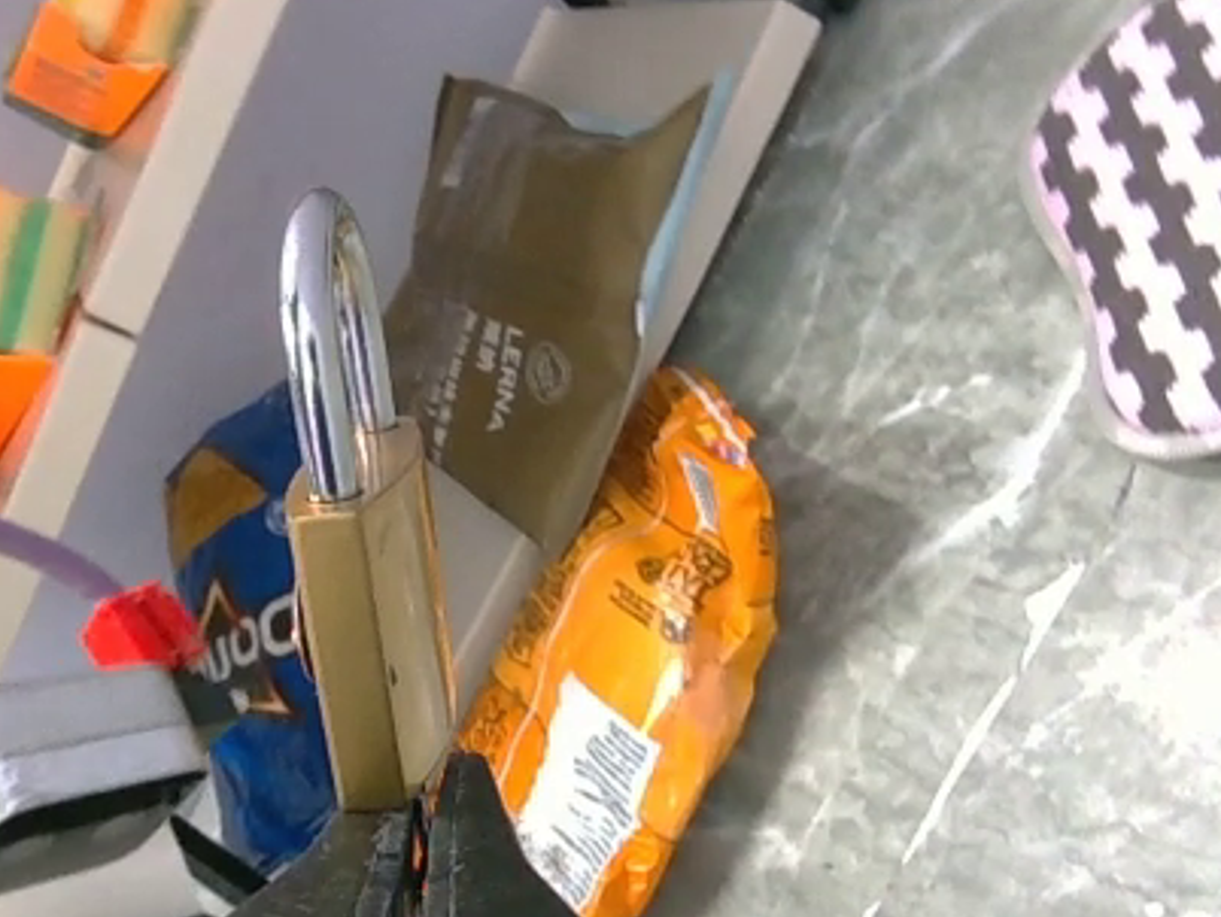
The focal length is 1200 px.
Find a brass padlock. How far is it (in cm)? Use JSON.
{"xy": [353, 505], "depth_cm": 11.3}
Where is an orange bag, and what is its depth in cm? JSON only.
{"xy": [605, 724], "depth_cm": 42.4}
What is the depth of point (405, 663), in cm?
12.2
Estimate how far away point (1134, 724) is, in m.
0.313
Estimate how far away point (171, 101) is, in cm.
40.8
